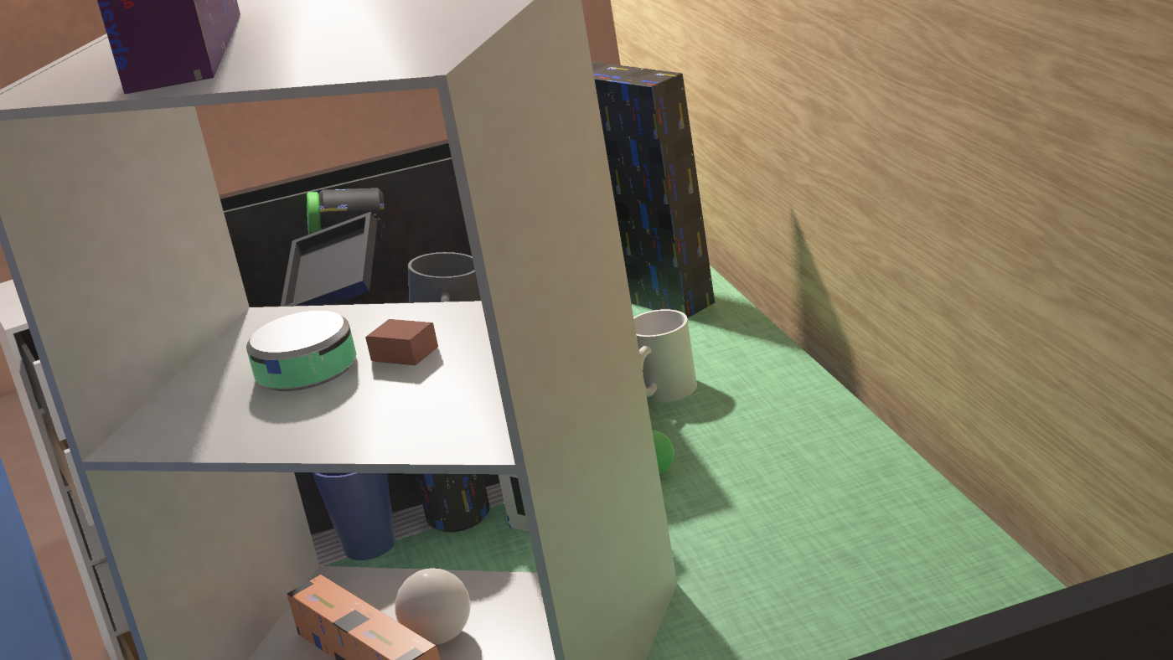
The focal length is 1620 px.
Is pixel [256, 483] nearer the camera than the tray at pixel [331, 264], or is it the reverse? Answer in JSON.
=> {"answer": "pixel [256, 483]"}
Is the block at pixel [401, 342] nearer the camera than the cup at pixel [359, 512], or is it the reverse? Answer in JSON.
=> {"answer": "block"}
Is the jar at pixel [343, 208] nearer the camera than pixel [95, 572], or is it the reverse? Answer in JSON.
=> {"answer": "jar at pixel [343, 208]"}
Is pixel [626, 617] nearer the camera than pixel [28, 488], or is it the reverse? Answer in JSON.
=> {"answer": "pixel [626, 617]"}
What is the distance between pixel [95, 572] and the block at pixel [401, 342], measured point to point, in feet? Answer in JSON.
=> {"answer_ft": 6.4}
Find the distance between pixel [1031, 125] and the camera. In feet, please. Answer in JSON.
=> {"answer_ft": 4.3}
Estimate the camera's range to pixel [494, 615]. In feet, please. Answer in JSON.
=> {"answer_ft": 4.8}
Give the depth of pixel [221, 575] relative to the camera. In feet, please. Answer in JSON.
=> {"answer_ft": 4.7}
